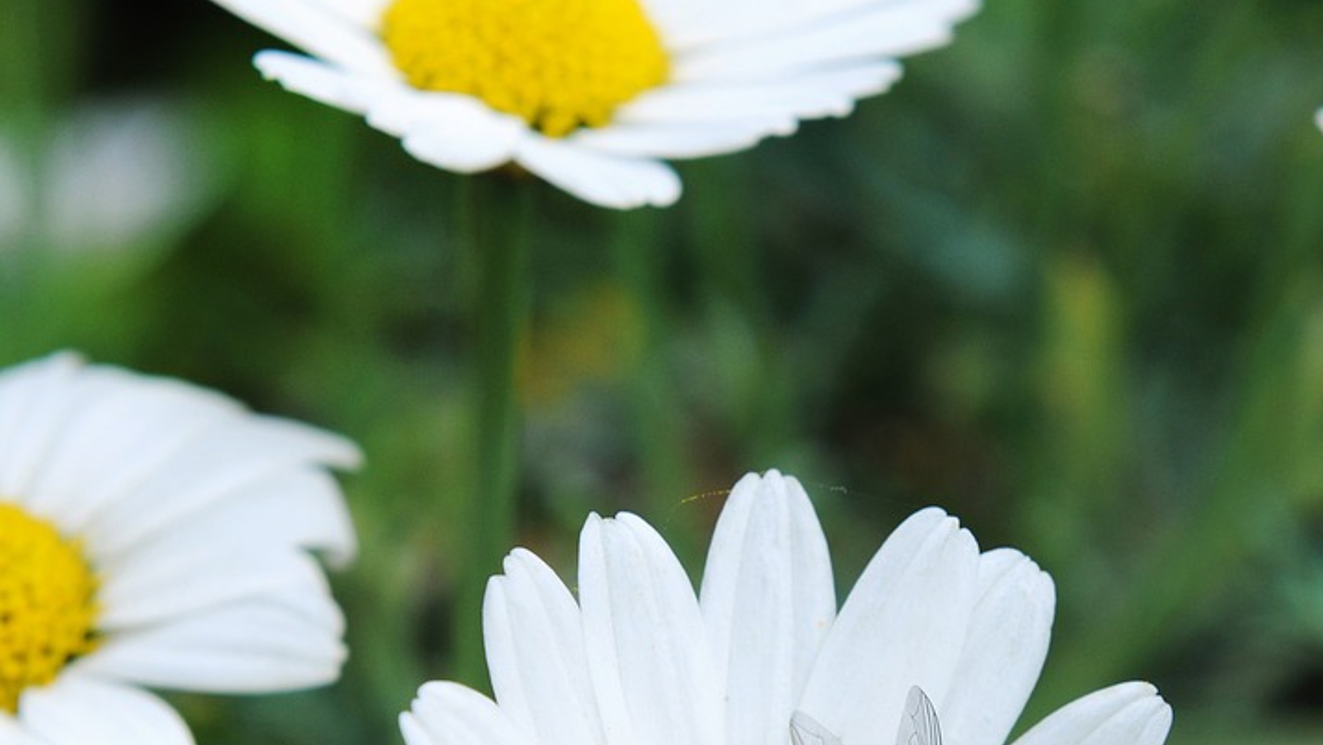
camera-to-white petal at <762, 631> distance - 13 cm
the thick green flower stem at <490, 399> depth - 14 cm
